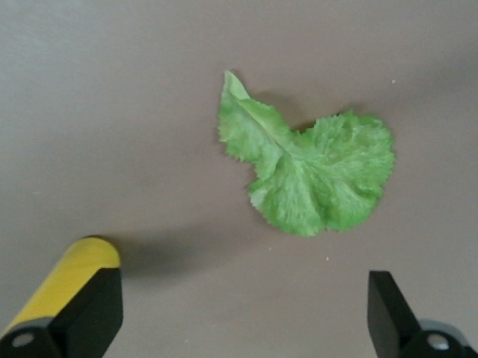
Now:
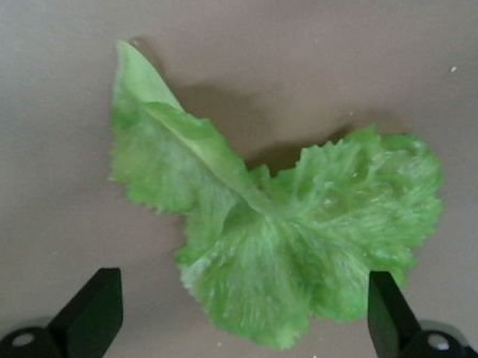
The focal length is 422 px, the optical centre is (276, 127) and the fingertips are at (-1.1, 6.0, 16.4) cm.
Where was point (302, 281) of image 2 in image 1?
[318, 203]
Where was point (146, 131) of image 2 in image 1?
[236, 116]
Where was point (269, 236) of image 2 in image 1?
[300, 173]
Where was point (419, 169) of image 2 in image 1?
[378, 134]
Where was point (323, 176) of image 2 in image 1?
[327, 134]
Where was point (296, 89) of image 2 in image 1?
[312, 92]
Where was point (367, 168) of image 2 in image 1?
[351, 134]
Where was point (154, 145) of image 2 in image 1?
[240, 124]
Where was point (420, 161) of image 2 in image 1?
[379, 130]
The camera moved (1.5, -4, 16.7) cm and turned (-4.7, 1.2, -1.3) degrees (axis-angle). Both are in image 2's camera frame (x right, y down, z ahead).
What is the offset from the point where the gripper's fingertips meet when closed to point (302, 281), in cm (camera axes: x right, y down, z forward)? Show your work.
In image 1: (318, 203)
Lens distortion: small
With the camera's turn undone = (318, 203) rotated by (4.7, -1.2, 1.3) degrees = (307, 168)
Shift in y = 168 − 281 = -113 px
Pixels from centre = 168 − 127 = 41 px
Depth = (focal length × move down − pixels from centre × move ahead) / shift = (422 × (-4) − 41 × 16.7) / (-113) = (-1688 − 684.7) / (-113) = -2372.7 / (-113) = 21.0 cm
Right of the camera = (x − centre x) × depth / focal length = (302 − 276) × 21.0 / 422 = 1.3 cm
Down from the camera = (y − centre y) × depth / focal length = (281 − 127) × 21.0 / 422 = 7.7 cm
Offset = (right, down, depth) − fingertips = (1.3, 7.7, 21.0) − (-1.1, 6.0, 16.4) = (2.4, 1.7, 4.6) cm
Would closing now pinch that exact spot? no
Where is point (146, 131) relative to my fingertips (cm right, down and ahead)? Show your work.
In image 1: (236, 116)
Lens distortion: small
With the camera's turn undone = (236, 116) rotated by (4.7, -1.2, 1.3) degrees = (227, 80)
Shift in x = 227 − 146 = 81 px
Pixels from centre = 227 − 276 = -49 px
Depth = (focal length × move right − pixels from centre × move ahead) / shift = (422 × 1.5 − (-49) × 16.7) / 81 = (633 − (-818.3)) / 81 = 1451.3 / 81 = 17.9 cm
Right of the camera = (x − centre x) × depth / focal length = (146 − 276) × 17.9 / 422 = -5.5 cm
Down from the camera = (y − centre y) × depth / focal length = (131 − 127) × 17.9 / 422 = 0.2 cm
Offset = (right, down, depth) − fingertips = (-5.5, 0.2, 17.9) − (-1.1, 6.0, 16.4) = (-4.4, -5.8, 1.5) cm
Would closing now pinch that exact spot? no
